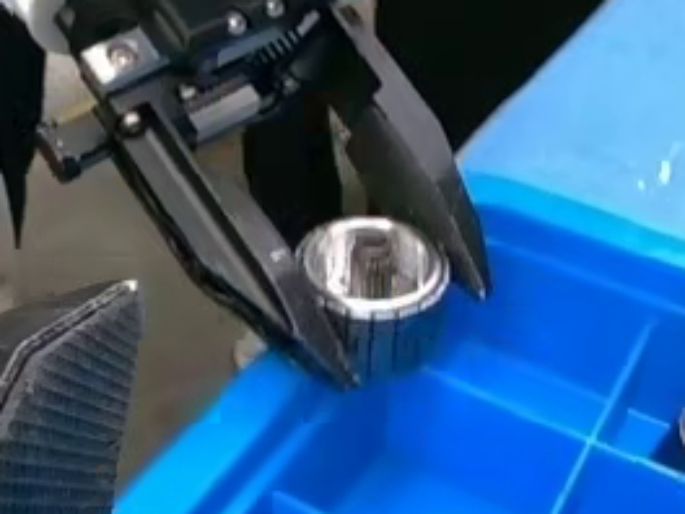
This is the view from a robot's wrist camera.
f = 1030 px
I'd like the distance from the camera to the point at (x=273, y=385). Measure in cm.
Its depth is about 22.1 cm.

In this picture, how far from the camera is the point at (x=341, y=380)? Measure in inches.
I'd say 9.0 in.

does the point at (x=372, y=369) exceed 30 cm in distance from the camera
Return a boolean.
false

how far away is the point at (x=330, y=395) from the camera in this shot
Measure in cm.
23.3 cm.

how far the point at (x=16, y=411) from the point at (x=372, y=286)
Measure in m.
Just about 0.167 m.

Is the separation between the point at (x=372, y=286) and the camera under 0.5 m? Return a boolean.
true

